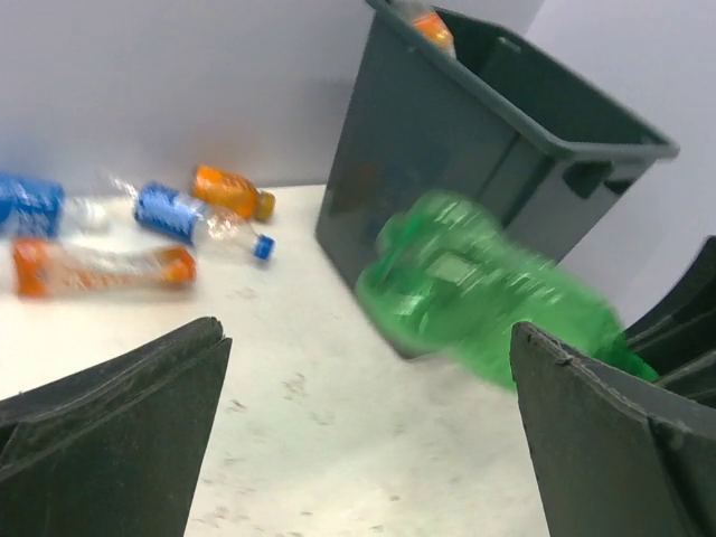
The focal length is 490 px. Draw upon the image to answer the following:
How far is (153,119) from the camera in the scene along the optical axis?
2.010ft

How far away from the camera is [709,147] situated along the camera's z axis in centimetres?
66.3

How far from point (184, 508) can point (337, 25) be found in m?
0.659

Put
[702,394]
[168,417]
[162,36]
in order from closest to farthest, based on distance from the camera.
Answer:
[168,417]
[702,394]
[162,36]

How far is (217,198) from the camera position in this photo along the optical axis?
665 mm

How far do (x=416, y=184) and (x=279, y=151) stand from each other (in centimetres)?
30.9

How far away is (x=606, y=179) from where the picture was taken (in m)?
0.464

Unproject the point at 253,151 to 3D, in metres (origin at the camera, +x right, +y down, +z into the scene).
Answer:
(-0.154, -0.174, 0.731)

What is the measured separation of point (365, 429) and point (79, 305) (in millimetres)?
333

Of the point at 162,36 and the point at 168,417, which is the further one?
the point at 162,36

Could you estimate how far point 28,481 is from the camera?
70mm

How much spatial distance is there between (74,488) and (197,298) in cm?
52.8

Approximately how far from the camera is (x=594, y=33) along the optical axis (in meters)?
0.767

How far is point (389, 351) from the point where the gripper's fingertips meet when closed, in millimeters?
491

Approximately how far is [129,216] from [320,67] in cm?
32.9

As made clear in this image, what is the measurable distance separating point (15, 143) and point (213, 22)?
25.7 centimetres

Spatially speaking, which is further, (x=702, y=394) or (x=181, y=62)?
(x=181, y=62)

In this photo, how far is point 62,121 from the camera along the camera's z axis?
1.827 feet

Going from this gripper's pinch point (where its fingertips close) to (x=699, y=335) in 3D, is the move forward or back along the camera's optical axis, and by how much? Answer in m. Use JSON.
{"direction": "forward", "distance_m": 0.087}

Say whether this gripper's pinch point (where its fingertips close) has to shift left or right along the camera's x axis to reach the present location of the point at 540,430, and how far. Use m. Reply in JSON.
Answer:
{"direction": "right", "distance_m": 0.043}

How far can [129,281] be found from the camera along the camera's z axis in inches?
20.79

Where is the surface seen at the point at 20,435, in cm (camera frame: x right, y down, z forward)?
(-4.7, 2.3, 6.9)

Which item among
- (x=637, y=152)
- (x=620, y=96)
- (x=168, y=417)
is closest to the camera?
(x=168, y=417)

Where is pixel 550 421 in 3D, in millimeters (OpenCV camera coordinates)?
(45, 35, 109)

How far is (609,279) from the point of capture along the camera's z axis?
2.644 ft

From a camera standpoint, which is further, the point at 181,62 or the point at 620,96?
the point at 620,96

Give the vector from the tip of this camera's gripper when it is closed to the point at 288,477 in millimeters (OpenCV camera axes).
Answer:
(-69, 183, 318)
